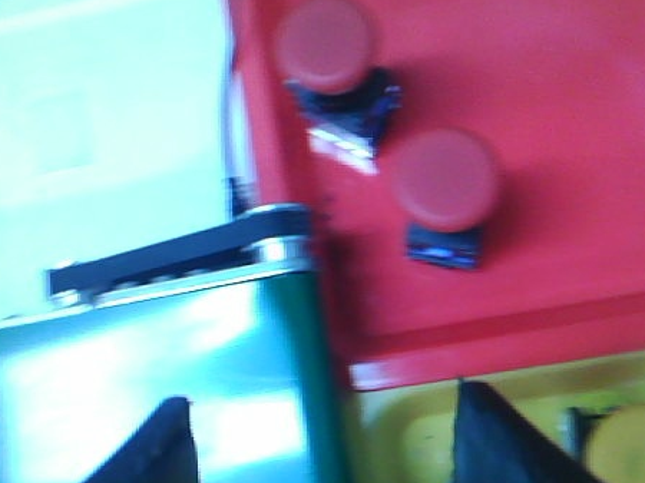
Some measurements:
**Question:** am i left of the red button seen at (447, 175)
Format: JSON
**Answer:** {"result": true}

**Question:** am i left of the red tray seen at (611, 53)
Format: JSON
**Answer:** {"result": true}

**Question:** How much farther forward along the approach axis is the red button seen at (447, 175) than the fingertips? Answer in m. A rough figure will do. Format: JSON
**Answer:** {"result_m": 0.14}

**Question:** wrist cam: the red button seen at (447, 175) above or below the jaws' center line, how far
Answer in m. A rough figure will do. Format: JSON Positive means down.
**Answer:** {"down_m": -0.01}

